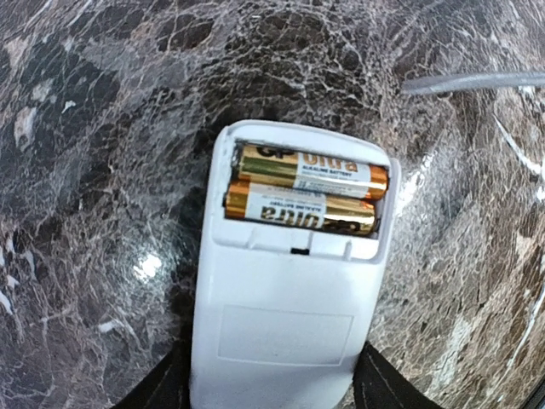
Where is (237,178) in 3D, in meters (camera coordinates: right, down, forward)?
(-0.007, -0.007, 0.077)

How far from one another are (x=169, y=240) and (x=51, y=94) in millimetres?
71

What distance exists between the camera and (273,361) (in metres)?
0.08

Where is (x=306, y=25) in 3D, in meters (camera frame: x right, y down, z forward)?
(0.014, -0.061, 0.087)

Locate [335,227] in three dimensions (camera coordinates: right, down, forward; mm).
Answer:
(19, 6, 78)

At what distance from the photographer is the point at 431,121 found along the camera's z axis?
0.09 m

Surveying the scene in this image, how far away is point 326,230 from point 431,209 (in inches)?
1.90

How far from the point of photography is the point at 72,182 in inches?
3.38

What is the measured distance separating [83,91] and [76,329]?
3.51 inches

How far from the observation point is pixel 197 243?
91 mm

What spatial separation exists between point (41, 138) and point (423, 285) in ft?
0.51

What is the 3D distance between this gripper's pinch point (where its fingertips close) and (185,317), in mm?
34

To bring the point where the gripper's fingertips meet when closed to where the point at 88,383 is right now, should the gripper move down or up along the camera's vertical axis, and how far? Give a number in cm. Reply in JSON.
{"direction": "down", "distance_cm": 2.2}

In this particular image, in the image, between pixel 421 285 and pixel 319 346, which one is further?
pixel 421 285

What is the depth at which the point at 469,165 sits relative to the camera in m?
0.10

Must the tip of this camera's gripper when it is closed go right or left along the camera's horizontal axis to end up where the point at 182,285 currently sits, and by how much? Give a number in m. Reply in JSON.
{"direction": "left", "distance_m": 0.030}

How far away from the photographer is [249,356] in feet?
0.25

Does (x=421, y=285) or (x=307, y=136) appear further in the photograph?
(x=421, y=285)

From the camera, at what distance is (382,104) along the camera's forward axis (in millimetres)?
91

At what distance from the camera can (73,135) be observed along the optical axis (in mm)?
84

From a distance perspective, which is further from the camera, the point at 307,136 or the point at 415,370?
the point at 415,370

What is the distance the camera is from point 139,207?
0.291ft

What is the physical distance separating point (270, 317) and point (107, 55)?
100 millimetres

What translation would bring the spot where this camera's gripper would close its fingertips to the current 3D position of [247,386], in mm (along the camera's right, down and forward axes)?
(-8, 2, -14)

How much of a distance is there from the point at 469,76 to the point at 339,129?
0.07 metres
